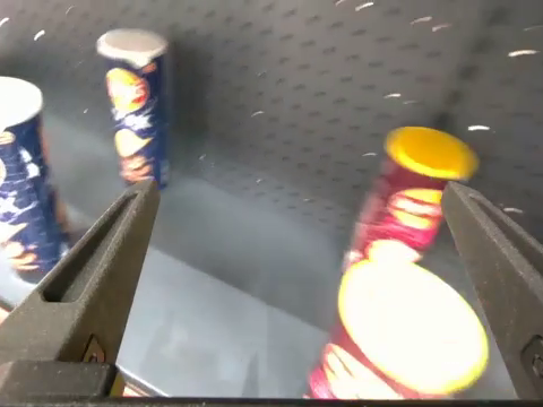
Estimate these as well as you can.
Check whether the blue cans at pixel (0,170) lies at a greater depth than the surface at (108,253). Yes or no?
Yes.
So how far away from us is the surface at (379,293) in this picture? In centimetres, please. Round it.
22 centimetres.
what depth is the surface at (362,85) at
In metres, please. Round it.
0.40 metres.
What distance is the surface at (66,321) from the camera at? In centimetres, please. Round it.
7 centimetres.
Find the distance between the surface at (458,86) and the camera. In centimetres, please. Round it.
36 centimetres.
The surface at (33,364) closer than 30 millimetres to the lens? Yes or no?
No.
